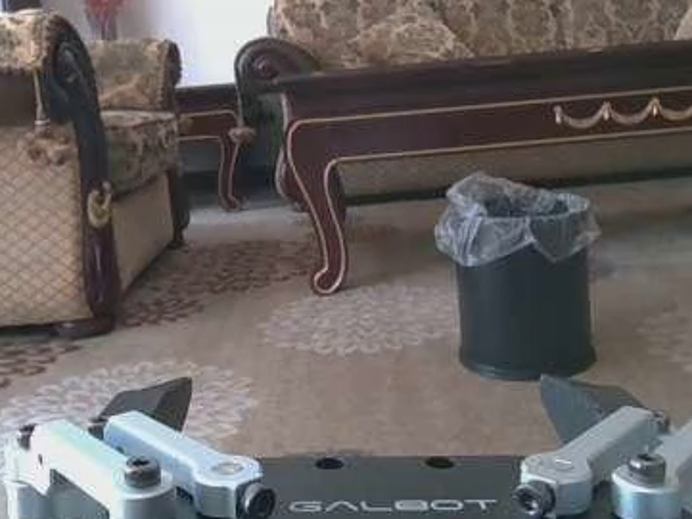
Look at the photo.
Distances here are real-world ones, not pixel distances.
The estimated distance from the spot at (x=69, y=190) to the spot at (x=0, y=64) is 1.0 feet.
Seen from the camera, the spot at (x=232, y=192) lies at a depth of 10.0 feet.
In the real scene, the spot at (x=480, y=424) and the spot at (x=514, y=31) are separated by 8.7 feet, point to point.
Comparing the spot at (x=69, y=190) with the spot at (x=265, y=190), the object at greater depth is the spot at (x=265, y=190).
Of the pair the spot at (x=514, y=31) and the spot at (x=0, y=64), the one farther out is the spot at (x=514, y=31).
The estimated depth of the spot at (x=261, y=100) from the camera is 9.7 feet.
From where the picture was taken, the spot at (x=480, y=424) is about 3.6 feet away.
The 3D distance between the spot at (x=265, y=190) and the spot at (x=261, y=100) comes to 2.0 feet.
